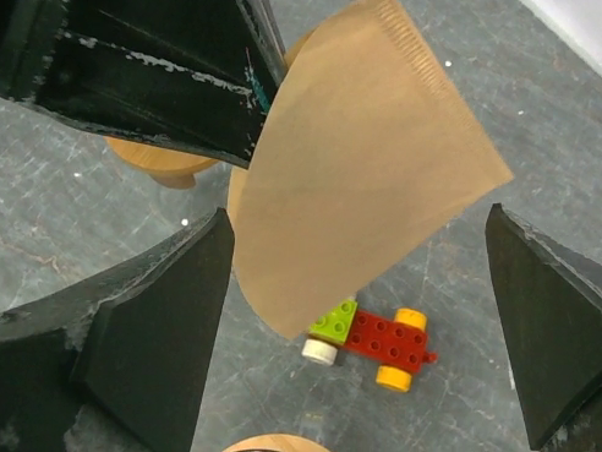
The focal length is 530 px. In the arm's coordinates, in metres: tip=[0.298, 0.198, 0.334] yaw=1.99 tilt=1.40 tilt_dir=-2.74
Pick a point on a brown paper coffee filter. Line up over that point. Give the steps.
Brown paper coffee filter: at (376, 159)
Spot straight below the gripper: (342, 273)
Gap right in the image ~ 0.006 m
Gap up in the image ~ 0.024 m
Image right, in the arm's axes = (cos(yaw), sin(yaw)) = (cos(1.99), sin(1.99)) = (-0.407, 0.913)
Image up, in the arm's axes = (-sin(yaw), cos(yaw)) = (-0.913, -0.407)
Move = gap right * image right + gap up * image up = 0.006 * (-0.407, 0.913) + 0.024 * (-0.913, -0.407) = (-0.024, -0.004) m
Target = tip + move = (0.298, 0.198) + (-0.024, -0.004) = (0.274, 0.194) m
Distance to move = sqrt((-0.024)**2 + (-0.004)**2) = 0.024 m
Lined up already (within 0.02 m)? 0.024 >= 0.02, so no
